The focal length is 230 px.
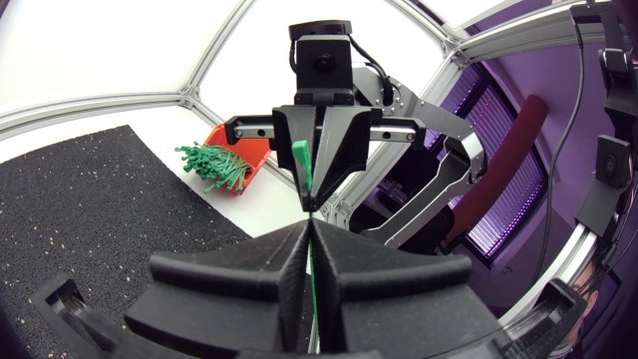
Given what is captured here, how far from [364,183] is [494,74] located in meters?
2.388

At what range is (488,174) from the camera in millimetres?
1644

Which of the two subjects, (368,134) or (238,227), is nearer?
(368,134)

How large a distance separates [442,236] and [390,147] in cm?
92.6

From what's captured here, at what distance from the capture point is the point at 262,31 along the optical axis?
68.4 cm

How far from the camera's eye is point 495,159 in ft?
5.515

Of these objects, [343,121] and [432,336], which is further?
[343,121]

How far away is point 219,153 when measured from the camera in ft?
1.621

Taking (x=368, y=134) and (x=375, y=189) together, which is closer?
(x=368, y=134)

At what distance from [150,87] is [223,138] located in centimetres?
33.3

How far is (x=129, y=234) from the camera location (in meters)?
0.248

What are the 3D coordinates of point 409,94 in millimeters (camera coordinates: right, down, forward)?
(130, -89, 266)

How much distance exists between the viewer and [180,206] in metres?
0.375

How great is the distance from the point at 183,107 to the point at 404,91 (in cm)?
76.5

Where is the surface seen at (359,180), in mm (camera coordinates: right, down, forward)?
(167, 62, 745)

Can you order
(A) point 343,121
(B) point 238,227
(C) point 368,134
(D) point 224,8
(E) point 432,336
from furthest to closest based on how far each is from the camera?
(D) point 224,8 > (B) point 238,227 > (C) point 368,134 > (A) point 343,121 > (E) point 432,336

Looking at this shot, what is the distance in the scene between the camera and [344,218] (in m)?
0.723

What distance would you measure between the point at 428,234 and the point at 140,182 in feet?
4.620

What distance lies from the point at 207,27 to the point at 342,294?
836 millimetres

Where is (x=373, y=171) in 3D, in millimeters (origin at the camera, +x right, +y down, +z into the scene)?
(211, 28, 728)

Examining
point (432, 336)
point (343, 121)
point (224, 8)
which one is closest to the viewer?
point (432, 336)

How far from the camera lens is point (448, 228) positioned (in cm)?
119.2

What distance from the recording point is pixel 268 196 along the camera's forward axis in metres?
0.642
